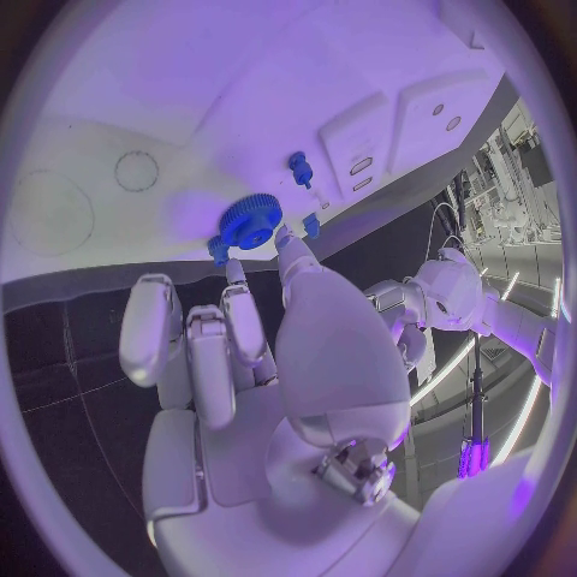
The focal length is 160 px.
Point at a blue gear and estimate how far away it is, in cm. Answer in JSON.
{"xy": [251, 221], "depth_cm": 12.8}
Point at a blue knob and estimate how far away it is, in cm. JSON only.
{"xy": [301, 168], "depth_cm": 9.8}
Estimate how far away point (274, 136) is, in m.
0.079
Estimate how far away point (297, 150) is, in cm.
9.7
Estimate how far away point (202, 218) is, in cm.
11.6
